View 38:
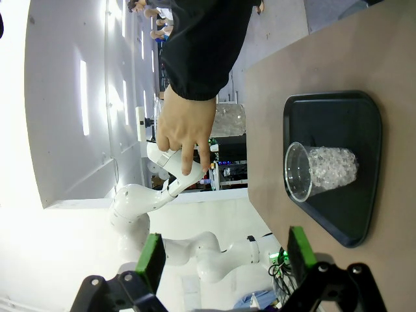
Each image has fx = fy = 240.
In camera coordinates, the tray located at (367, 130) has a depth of 31 centimeters.
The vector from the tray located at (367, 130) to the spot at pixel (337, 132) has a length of 8 centimeters.
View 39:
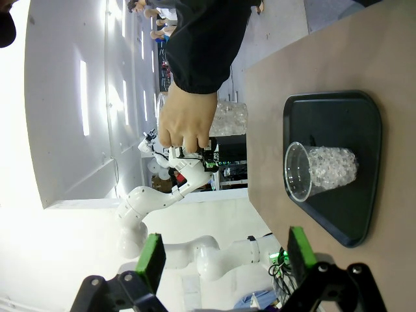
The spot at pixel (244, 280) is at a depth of 103 centimeters.
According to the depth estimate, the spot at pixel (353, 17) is 29 centimeters from the camera.
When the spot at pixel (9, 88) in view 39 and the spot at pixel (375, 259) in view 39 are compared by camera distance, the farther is the spot at pixel (9, 88) in view 39.
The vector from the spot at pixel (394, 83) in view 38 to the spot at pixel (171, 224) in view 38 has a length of 103 centimeters.
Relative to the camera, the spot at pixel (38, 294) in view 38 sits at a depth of 108 centimeters.
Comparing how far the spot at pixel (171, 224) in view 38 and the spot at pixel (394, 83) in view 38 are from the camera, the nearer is the spot at pixel (394, 83) in view 38.
